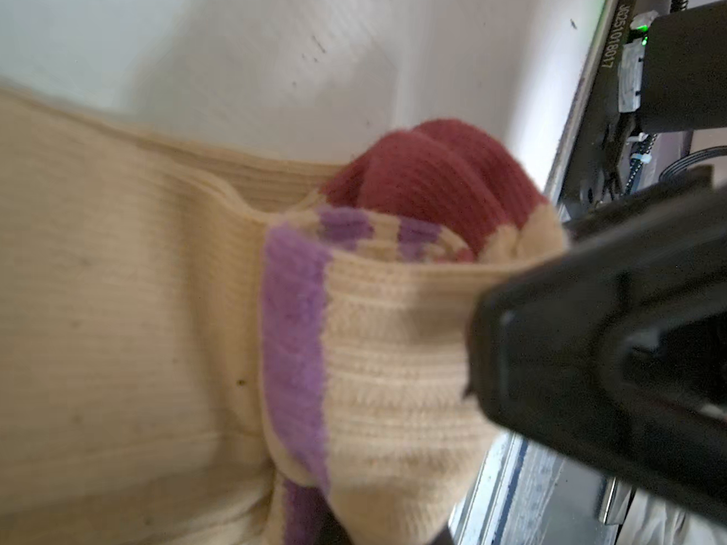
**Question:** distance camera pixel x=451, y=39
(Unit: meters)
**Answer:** About 0.119 meters.

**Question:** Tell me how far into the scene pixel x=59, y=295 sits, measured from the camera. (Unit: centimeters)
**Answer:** About 6.0 centimeters.

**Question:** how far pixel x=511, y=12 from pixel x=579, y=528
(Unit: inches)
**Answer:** About 16.3 inches.

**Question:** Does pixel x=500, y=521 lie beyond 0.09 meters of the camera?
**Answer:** Yes.

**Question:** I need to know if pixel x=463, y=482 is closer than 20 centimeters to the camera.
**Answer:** Yes.

